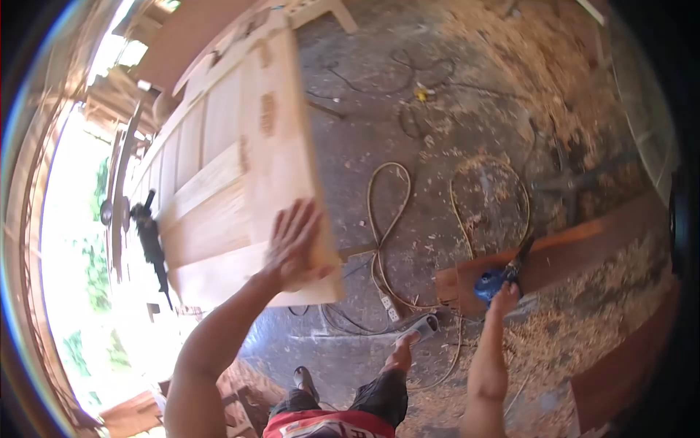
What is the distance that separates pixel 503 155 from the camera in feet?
3.09

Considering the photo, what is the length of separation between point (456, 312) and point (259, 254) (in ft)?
3.40

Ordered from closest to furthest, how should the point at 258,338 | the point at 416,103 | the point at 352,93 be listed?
the point at 416,103 < the point at 352,93 < the point at 258,338

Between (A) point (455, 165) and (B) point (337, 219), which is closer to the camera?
(A) point (455, 165)

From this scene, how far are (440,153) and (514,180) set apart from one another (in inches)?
17.51

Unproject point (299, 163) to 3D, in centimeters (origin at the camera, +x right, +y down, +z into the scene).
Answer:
(-8.4, -11.1, 40.6)

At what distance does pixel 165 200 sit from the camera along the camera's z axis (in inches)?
28.17

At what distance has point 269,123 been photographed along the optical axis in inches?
17.78

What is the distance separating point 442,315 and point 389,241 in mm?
510

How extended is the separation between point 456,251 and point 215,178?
109.8cm

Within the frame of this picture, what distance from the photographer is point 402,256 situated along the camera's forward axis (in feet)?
3.87

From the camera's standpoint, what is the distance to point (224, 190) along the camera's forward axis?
1.651 feet

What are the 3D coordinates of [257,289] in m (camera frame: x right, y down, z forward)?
(-0.142, 0.108, 0.334)

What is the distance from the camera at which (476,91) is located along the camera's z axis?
1.00 m

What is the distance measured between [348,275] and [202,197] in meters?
0.93

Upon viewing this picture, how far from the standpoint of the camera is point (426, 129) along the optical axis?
3.747 ft

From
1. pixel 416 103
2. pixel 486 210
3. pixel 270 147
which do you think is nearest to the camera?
pixel 270 147

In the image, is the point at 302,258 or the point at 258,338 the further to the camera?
the point at 258,338

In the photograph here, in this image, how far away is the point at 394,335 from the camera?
3.843 ft

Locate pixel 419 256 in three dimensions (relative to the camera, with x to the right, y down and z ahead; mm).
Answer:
(398, 177, 1137)

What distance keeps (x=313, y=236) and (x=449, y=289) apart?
0.81 metres

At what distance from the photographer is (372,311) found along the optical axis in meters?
1.22

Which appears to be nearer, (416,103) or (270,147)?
(270,147)
